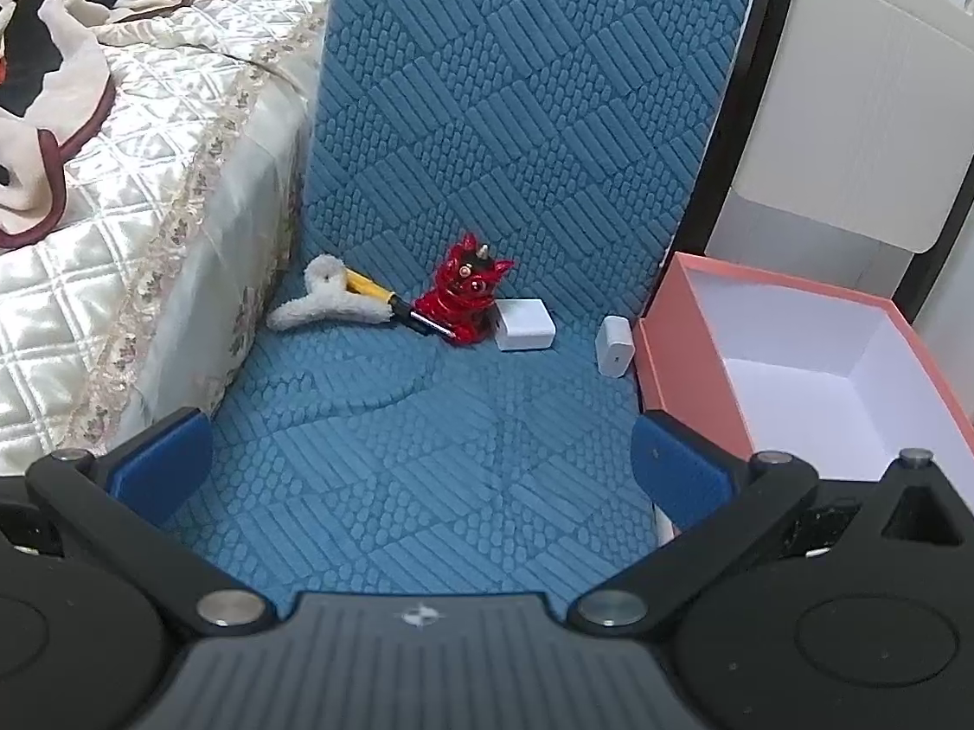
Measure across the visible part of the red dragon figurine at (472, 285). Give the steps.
Real span: about 8.4 cm
Edges: (446, 326), (493, 255)
Apparent span = sqrt((493 - 446)^2 + (326 - 255)^2) = 85 px
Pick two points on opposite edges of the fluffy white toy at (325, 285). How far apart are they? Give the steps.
Real span: about 6.4 cm
Edges: (323, 254), (328, 318)
Apparent span = sqrt((328 - 323)^2 + (318 - 254)^2) = 64 px
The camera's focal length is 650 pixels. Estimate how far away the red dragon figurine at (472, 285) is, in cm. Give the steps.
Depth = focal length * real span / apparent span = 650 * 8.4 / 85 = 64.2 cm
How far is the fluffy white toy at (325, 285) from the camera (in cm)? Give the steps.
Depth = focal length * real span / apparent span = 650 * 6.4 / 64 = 65.0 cm
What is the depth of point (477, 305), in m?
0.620
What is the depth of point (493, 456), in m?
0.540
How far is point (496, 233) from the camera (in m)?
0.652
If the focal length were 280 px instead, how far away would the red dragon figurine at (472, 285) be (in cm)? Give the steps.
Depth = focal length * real span / apparent span = 280 * 8.4 / 85 = 27.7 cm
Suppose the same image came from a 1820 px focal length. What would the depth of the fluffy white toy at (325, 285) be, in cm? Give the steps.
Depth = focal length * real span / apparent span = 1820 * 6.4 / 64 = 182.0 cm
